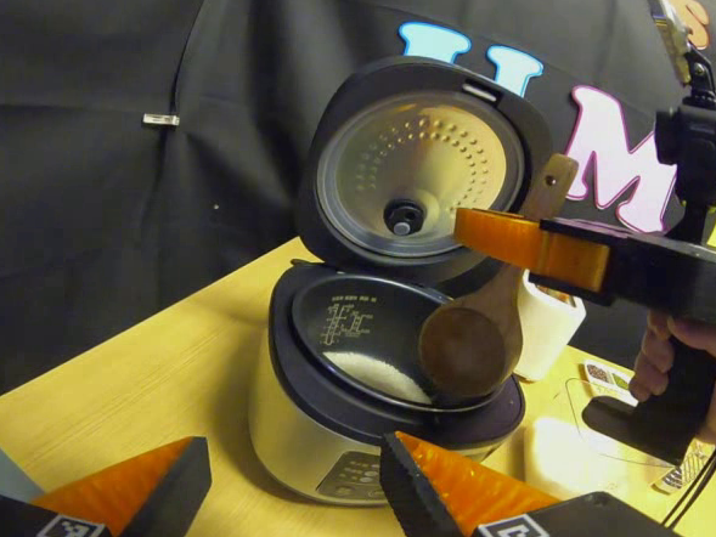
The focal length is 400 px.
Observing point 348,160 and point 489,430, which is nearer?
point 489,430

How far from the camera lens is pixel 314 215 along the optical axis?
0.378m

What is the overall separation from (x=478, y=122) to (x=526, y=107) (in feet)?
0.162

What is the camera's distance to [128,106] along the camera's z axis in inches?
26.88

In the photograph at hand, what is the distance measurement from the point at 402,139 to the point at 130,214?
0.778 meters

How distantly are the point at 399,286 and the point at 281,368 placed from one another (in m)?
0.209

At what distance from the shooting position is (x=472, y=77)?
0.277 metres

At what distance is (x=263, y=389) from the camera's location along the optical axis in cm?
27.7

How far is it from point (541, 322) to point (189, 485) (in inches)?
23.27

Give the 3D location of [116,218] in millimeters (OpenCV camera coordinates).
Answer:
(-571, -138, 788)

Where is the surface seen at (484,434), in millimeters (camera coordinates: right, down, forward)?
(100, 140, 259)

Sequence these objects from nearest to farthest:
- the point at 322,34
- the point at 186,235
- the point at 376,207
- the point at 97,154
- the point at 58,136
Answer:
the point at 376,207, the point at 58,136, the point at 97,154, the point at 322,34, the point at 186,235

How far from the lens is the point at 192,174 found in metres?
0.887

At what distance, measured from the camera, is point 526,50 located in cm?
70.9

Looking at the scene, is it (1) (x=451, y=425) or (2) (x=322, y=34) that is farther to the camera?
(2) (x=322, y=34)

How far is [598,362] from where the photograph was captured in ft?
2.433

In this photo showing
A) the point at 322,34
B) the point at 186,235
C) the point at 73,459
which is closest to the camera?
the point at 73,459

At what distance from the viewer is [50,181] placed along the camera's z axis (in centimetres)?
56.8

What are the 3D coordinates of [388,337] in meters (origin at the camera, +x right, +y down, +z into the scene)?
(0.038, 0.093, 0.457)

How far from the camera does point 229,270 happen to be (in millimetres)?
1003

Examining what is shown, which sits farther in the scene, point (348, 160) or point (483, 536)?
point (348, 160)

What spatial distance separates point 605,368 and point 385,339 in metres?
0.613

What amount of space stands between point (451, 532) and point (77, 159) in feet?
2.843
